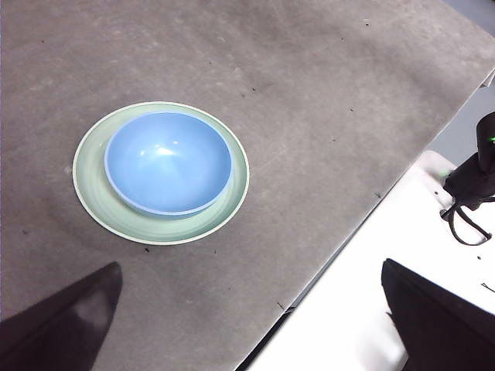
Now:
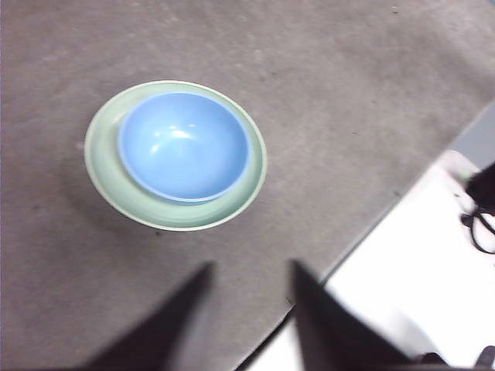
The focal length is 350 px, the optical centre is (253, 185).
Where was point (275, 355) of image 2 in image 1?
[269, 361]
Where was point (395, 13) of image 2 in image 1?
[367, 25]
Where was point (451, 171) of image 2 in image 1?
[429, 171]
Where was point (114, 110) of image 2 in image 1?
[100, 133]
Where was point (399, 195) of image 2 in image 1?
[381, 196]
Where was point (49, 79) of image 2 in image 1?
[36, 108]
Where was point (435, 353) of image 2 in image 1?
hidden
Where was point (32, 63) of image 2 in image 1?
[19, 94]
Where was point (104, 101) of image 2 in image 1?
[90, 125]
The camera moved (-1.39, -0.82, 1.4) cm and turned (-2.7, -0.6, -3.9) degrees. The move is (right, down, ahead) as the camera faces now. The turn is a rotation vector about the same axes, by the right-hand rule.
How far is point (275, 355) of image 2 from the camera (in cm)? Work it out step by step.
Same point in image 1: (269, 361)
Lens distortion: small
Corrected for the turn = (269, 361) rotated by (2.7, 0.6, 3.9) degrees = (261, 342)
Shift in x = 261 - 275 = -14 px
Pixels from centre = 261 - 253 = 8 px
Depth = (focal length × move right - pixels from centre × move ahead) / shift = (350 × (-1.39) - 8 × 1.4) / (-14) = (-486.5 - 11.2) / (-14) = -497.7 / (-14) = 35.5 cm
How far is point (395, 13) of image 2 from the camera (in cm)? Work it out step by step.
Same point in image 1: (367, 25)
Lens distortion: small
Corrected for the turn = (367, 25) rotated by (2.7, 0.6, 3.9) degrees = (385, 13)
Shift in x = 385 - 395 = -10 px
Pixels from centre = 385 - 253 = 132 px
Depth = (focal length × move right - pixels from centre × move ahead) / shift = (350 × (-1.39) - 132 × 1.4) / (-10) = (-486.5 - 184.8) / (-10) = -671.3 / (-10) = 67.1 cm
